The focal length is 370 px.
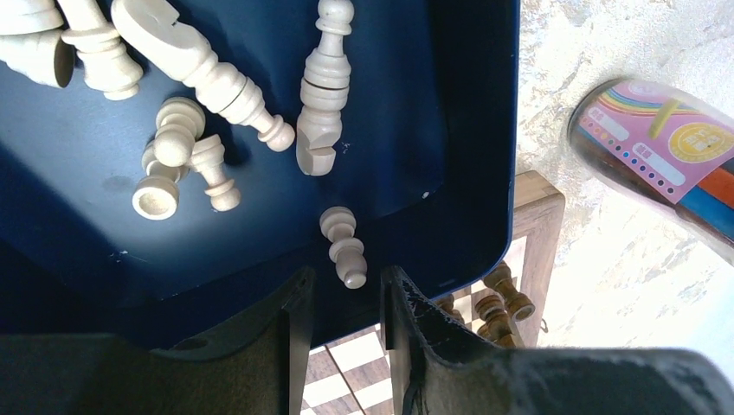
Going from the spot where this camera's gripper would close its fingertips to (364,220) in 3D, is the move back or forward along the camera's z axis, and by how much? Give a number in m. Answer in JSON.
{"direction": "forward", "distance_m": 0.040}

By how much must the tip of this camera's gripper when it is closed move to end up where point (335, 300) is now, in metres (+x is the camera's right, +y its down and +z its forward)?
(-0.008, 0.013, 0.009)

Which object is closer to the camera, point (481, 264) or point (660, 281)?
point (481, 264)

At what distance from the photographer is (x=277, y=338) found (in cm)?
8.2

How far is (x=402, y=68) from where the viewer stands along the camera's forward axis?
14.5 cm

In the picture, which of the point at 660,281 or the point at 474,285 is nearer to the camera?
the point at 474,285

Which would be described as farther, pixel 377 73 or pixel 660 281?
pixel 660 281

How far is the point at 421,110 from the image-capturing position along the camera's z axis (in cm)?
15.8

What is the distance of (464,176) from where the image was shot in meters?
0.16

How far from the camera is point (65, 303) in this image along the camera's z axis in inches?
6.20

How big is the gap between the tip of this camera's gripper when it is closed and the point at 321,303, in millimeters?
22

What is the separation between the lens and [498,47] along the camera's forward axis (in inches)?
3.85

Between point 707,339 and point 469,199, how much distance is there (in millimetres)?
487

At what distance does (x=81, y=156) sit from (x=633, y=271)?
38.2cm

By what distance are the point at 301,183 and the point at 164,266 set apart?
0.248 feet

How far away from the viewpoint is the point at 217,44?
12.2 cm

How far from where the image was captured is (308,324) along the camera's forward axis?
0.402 feet

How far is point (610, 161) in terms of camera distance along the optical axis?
0.17 meters

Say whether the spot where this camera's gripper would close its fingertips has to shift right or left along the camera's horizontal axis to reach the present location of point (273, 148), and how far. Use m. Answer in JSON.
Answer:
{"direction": "left", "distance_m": 0.030}

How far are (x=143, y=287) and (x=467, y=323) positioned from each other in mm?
184

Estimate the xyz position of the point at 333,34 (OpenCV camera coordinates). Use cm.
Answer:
(-1.3, -5.7, 12.0)

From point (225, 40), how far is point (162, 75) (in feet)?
0.08

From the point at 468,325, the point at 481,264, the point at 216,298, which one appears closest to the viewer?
the point at 481,264

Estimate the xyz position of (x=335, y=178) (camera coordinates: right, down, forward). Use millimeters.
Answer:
(-17, -15, 168)

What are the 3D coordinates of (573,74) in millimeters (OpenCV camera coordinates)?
(94, -64, 173)

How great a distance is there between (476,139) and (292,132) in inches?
2.69

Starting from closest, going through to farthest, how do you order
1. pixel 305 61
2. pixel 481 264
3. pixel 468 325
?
pixel 305 61
pixel 481 264
pixel 468 325
